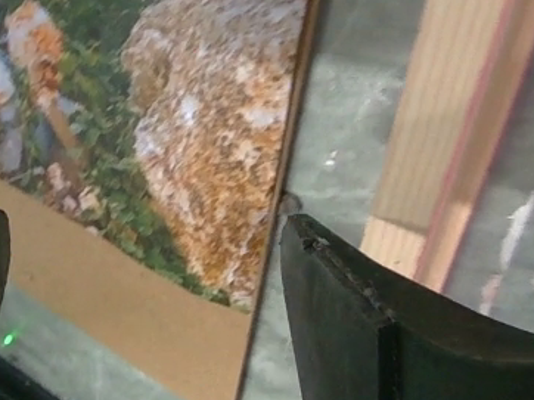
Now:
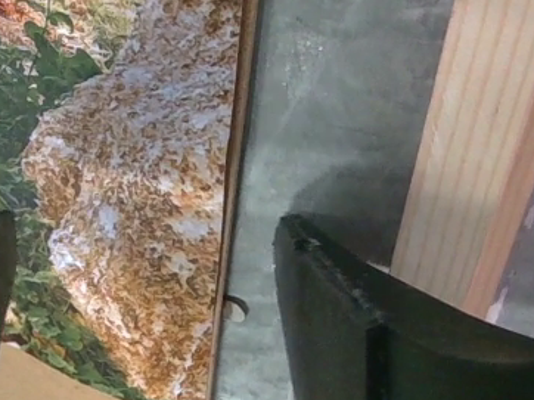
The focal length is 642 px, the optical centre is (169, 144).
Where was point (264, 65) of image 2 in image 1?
out of view
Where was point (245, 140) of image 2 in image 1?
[315, 40]
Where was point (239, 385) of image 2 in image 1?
hidden
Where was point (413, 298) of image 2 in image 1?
on the gripper
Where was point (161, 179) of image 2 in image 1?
[238, 70]
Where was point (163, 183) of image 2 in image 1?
[239, 74]
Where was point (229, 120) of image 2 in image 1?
[302, 14]
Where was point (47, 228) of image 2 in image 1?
[136, 116]
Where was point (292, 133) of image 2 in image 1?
[357, 32]
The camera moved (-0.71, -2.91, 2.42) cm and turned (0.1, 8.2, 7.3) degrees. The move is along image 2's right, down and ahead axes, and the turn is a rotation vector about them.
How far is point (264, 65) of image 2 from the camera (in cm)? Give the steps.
Match in image 1: out of view, so can't triangulate
Depth ≈ 13.3 cm
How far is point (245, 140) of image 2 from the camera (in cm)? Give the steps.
Match in image 1: (315, 40)
Lens distortion: small
Corrected for the turn = (315, 40) rotated by (-0.1, -8.2, -7.3) degrees = (207, 32)
Disparity in y = 32 − 140 = -108 px
Pixels from centre = 32 − 144 = -112 px
Depth = (focal length × move down − pixels from centre × move ahead) ÷ disparity = (642 × (-2.91) − (-112) × 2.42) ÷ (-108) = (-1868.22 − (-271.04)) ÷ (-108) = -1597.18 ÷ (-108) = 14.8 cm
